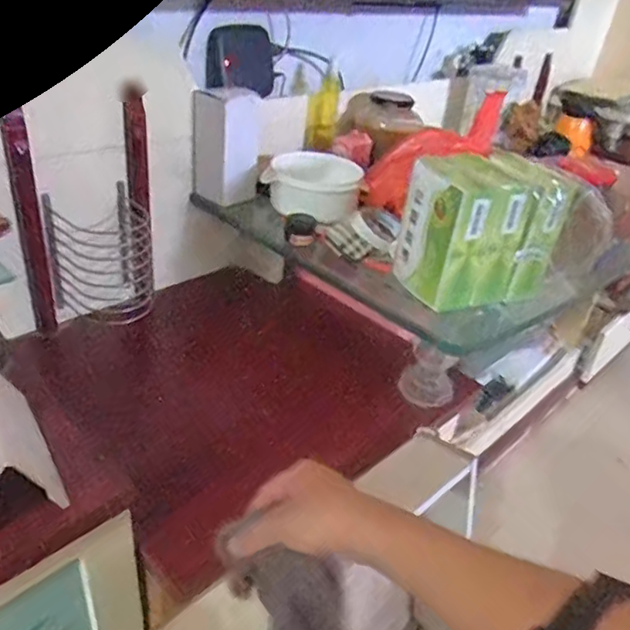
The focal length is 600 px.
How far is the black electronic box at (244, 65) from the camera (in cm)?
94.1
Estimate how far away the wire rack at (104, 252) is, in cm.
86.2
